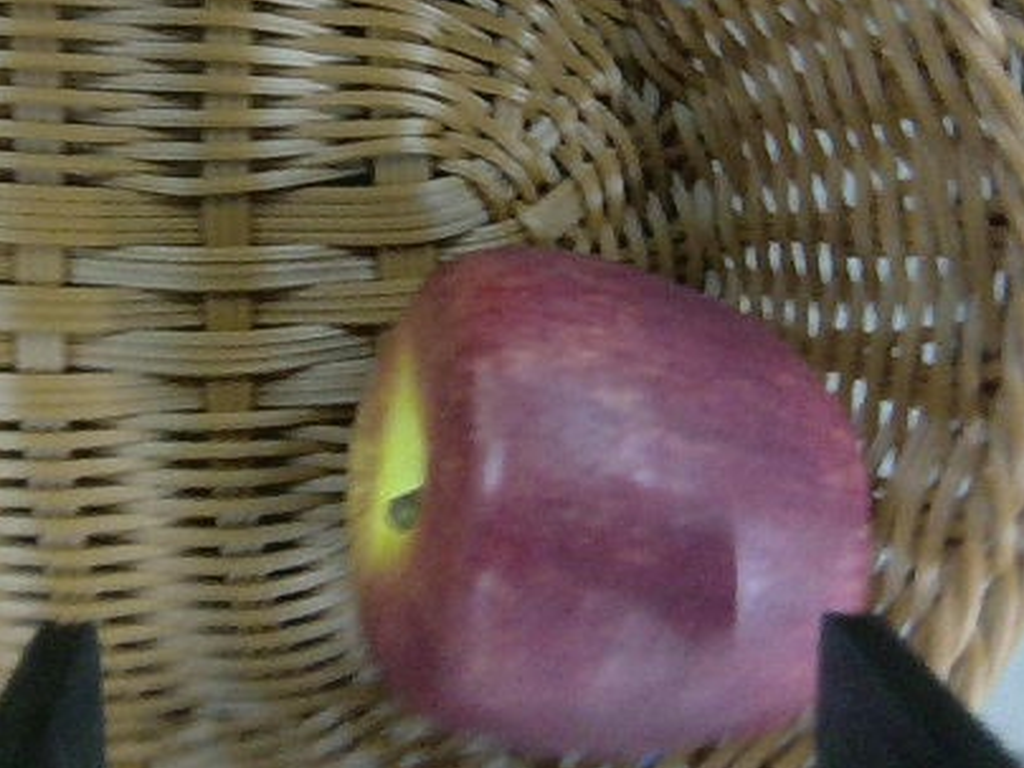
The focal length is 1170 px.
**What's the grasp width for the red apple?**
approximately 8.1 cm

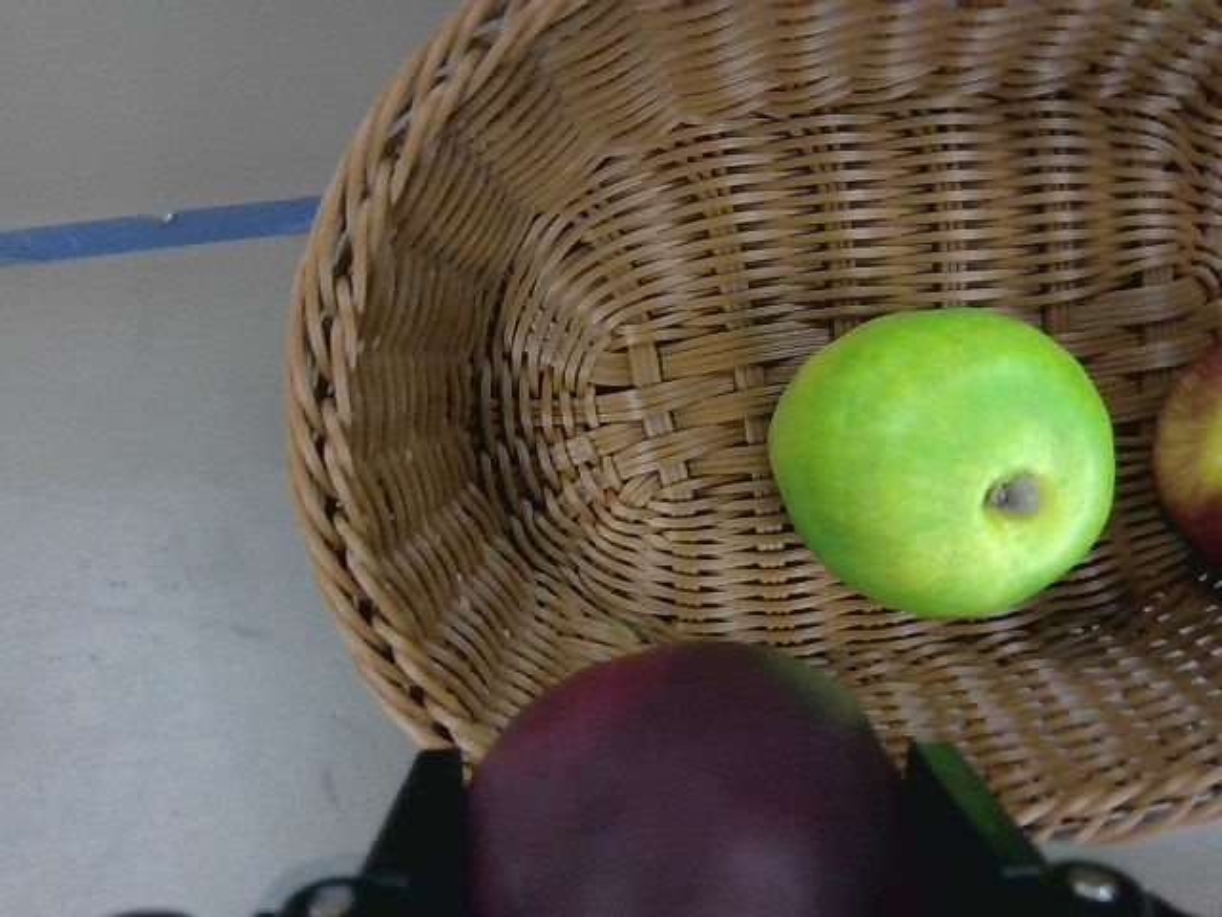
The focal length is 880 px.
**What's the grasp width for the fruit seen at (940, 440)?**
approximately 8.0 cm

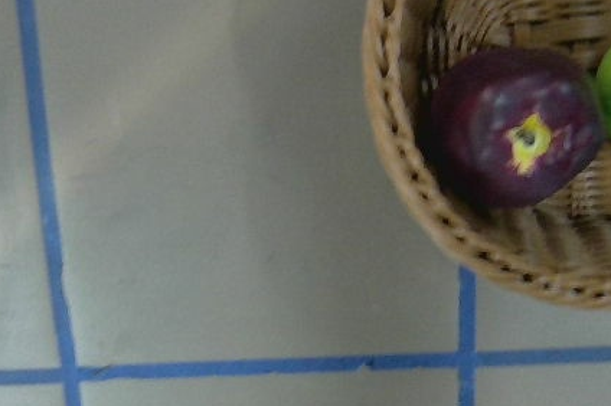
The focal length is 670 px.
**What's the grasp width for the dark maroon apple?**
approximately 7.4 cm

